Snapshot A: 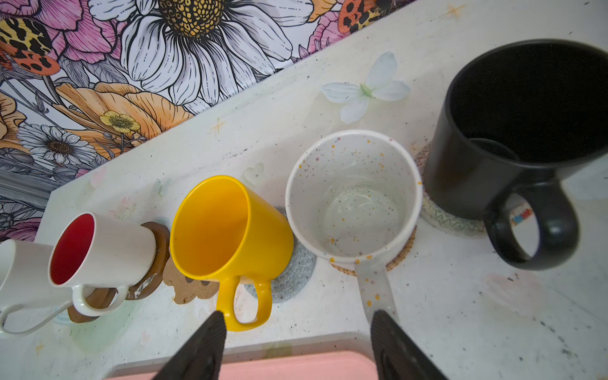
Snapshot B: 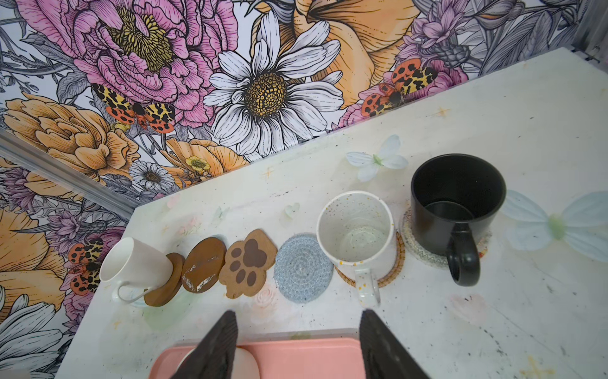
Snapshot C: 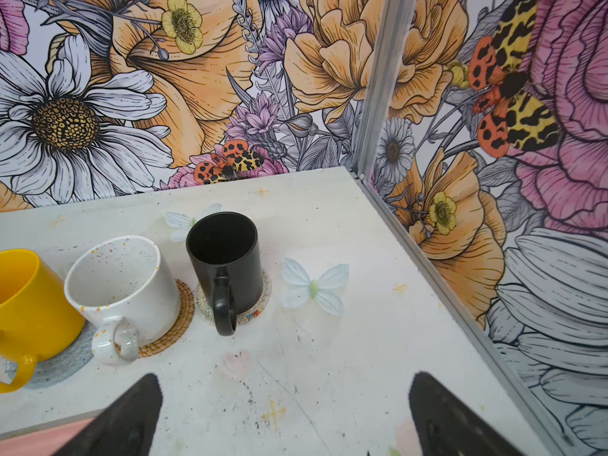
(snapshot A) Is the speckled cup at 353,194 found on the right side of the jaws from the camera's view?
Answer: yes
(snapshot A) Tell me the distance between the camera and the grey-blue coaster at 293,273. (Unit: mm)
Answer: 237 millimetres
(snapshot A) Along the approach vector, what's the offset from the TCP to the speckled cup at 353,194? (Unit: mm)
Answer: 146 millimetres
